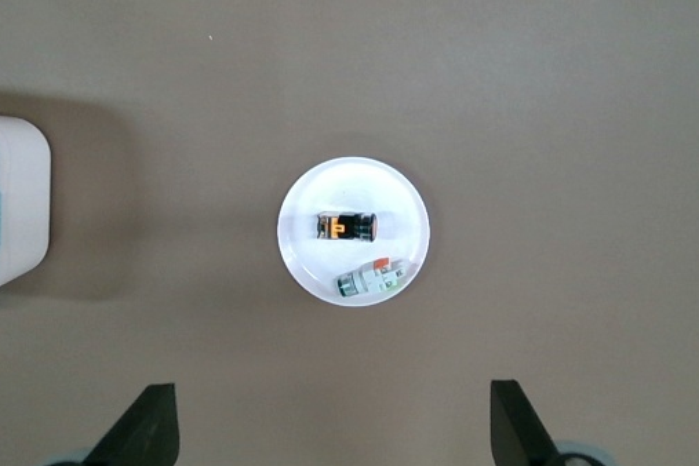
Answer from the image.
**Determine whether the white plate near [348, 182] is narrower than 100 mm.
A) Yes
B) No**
B

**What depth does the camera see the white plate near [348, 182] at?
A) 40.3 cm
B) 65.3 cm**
B

